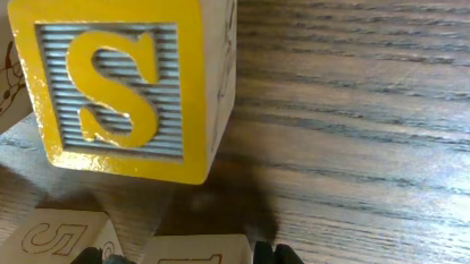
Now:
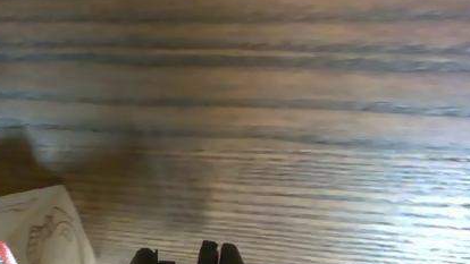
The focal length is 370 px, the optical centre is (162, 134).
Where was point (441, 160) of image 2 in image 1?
out of view
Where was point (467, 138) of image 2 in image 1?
out of view
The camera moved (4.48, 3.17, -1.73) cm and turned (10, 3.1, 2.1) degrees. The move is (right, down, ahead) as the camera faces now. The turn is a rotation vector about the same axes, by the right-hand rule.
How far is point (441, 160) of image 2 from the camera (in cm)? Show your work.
Same point in image 1: out of view, so can't triangulate
Depth by eye ≈ 8.8 cm
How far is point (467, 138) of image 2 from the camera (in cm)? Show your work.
Same point in image 1: out of view, so can't triangulate
Depth by eye ≈ 8.5 cm
